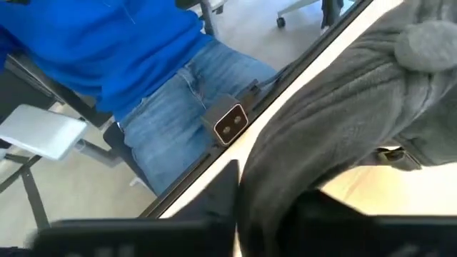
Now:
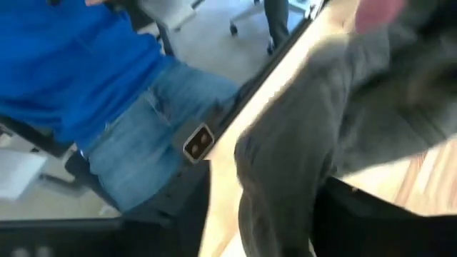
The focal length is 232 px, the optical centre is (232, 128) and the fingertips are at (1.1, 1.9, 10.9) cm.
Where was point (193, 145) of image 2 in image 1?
[224, 127]
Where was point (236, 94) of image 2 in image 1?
[276, 76]
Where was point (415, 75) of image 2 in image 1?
out of view
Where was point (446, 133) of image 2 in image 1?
out of view
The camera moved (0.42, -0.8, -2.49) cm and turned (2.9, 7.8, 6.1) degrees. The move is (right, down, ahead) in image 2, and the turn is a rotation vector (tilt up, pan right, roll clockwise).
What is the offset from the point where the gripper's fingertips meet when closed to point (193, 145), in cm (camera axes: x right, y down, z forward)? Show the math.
In image 1: (224, 127)
Lens distortion: small
Without the rotation = (224, 127) rotated by (-2.9, -7.8, -6.1) degrees = (193, 141)
Disparity in y = 141 - 145 = -4 px, too small to triangulate
Estimated depth ~ 29.0 cm
Right of the camera = (x - centre x) * depth / focal length = (193 - 232) * 29.0 / 232 = -4.9 cm
Down from the camera = (y - centre y) * depth / focal length = (145 - 128) * 29.0 / 232 = 2.1 cm
Offset = (right, down, depth) - fingertips = (-4.9, 2.1, 29.0) - (1.1, 1.9, 10.9) = (-6.0, 0.2, 18.1) cm
Between the fingers? no
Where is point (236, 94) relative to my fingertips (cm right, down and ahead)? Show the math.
In image 1: (276, 76)
Lens distortion: small
Without the rotation = (276, 76) rotated by (-2.9, -7.8, -6.1) degrees = (239, 86)
Disparity in y = 86 - 94 = -8 px, too small to triangulate
Estimated depth ~ 36.6 cm
Right of the camera = (x - centre x) * depth / focal length = (236 - 232) * 36.6 / 232 = 0.6 cm
Down from the camera = (y - centre y) * depth / focal length = (94 - 128) * 36.6 / 232 = -5.4 cm
Offset = (right, down, depth) - fingertips = (0.6, -5.4, 36.6) - (1.1, 1.9, 10.9) = (-0.5, -7.3, 25.7) cm
Between the fingers? no
